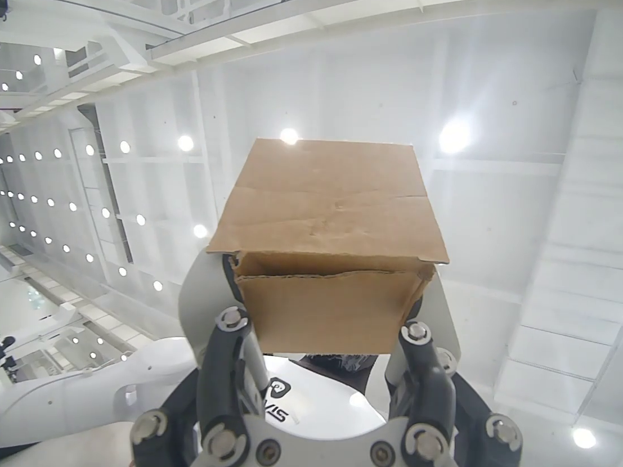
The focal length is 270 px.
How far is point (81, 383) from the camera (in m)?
0.375
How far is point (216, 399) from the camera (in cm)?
6.9
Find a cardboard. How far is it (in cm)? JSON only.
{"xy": [331, 230], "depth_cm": 9.3}
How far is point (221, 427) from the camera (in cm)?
6.2
